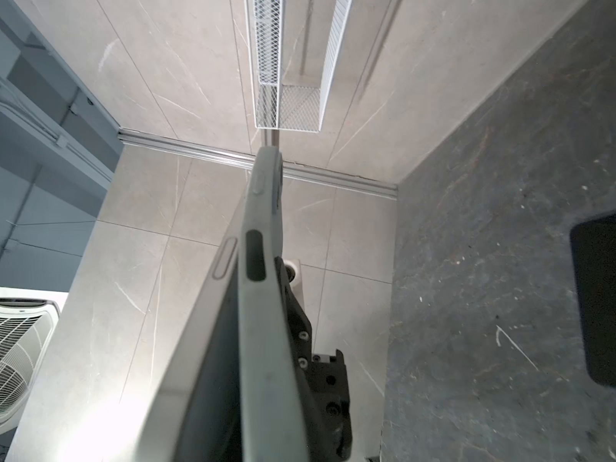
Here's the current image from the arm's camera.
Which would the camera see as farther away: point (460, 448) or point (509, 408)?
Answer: point (460, 448)
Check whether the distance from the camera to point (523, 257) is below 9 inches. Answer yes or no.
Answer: no
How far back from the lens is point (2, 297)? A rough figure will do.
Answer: around 57 inches
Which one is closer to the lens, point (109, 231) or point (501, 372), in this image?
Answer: point (501, 372)
